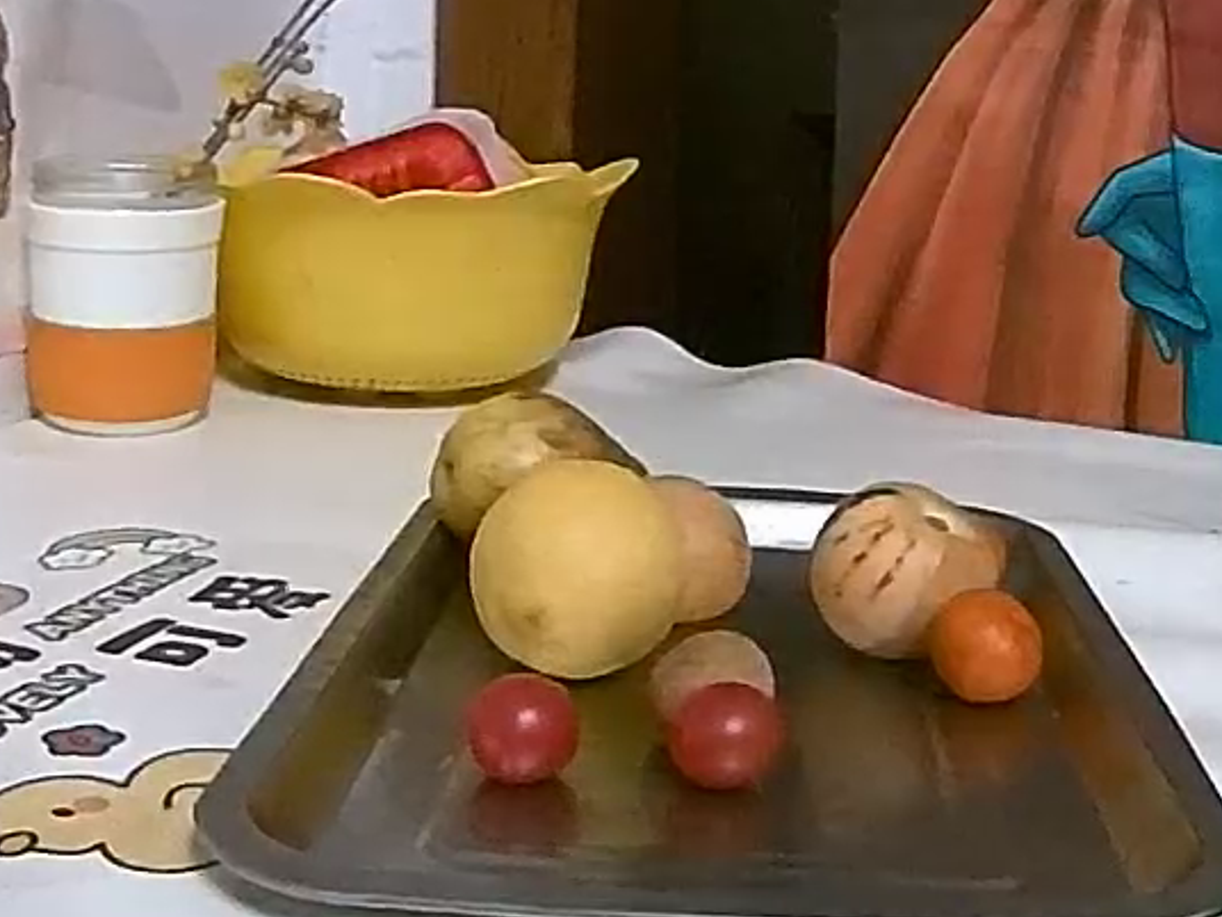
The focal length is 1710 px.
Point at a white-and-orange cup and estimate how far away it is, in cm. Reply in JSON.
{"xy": [126, 252], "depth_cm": 67.1}
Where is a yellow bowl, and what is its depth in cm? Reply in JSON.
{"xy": [429, 293], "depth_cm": 72.1}
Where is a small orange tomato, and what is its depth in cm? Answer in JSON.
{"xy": [986, 644], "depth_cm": 41.0}
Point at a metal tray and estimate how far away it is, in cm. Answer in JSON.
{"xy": [910, 808], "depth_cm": 35.7}
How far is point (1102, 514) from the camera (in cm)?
61.8
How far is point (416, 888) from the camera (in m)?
0.304
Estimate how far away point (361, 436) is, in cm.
70.4
